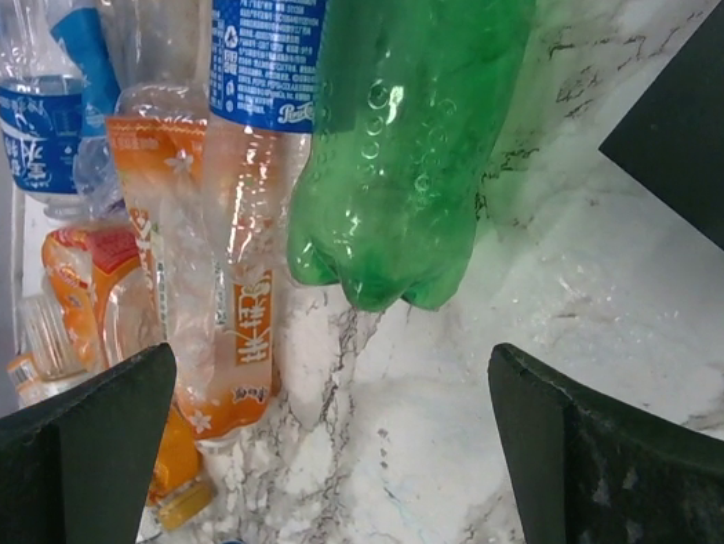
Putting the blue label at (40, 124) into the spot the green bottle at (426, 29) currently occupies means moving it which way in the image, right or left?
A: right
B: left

A: right

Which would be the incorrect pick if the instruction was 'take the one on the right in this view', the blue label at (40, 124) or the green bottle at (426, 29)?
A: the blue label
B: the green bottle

A: the blue label

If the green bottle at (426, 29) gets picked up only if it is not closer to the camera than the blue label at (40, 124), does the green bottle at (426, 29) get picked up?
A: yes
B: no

B: no

